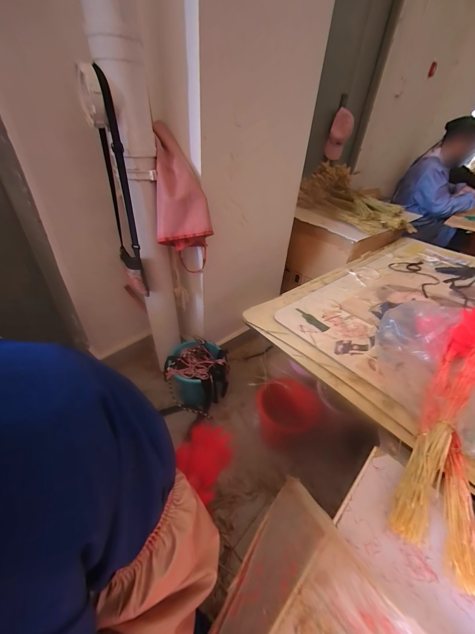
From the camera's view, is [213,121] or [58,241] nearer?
[213,121]

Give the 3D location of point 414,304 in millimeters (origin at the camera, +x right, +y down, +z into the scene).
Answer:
(486, -34, 688)

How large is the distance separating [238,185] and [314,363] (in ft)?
2.071

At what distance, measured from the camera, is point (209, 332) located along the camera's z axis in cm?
112.2

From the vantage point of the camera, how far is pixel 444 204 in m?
1.563

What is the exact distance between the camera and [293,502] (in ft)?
1.178

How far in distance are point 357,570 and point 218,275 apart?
92.1cm

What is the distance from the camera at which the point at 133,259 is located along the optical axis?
0.786 meters

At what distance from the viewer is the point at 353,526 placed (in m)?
0.345

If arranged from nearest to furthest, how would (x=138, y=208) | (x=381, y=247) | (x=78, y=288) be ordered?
(x=138, y=208) < (x=78, y=288) < (x=381, y=247)

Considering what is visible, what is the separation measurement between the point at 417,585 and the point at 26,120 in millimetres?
1297

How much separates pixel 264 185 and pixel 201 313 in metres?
0.530

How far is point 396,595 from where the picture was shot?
0.295 m

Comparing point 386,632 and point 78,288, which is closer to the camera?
point 386,632

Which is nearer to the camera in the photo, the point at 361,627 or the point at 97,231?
the point at 361,627

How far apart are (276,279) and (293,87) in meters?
0.746

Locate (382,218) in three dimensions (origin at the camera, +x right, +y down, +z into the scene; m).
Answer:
(0.669, -0.452, 1.154)

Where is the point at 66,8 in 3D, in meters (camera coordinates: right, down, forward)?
(-0.252, -0.454, 0.369)

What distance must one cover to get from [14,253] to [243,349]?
98.0cm

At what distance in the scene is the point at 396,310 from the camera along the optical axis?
0.719 meters

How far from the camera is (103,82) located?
54.6 centimetres

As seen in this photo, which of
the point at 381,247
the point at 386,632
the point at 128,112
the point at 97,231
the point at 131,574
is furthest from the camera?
the point at 381,247

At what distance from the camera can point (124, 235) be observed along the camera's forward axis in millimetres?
848
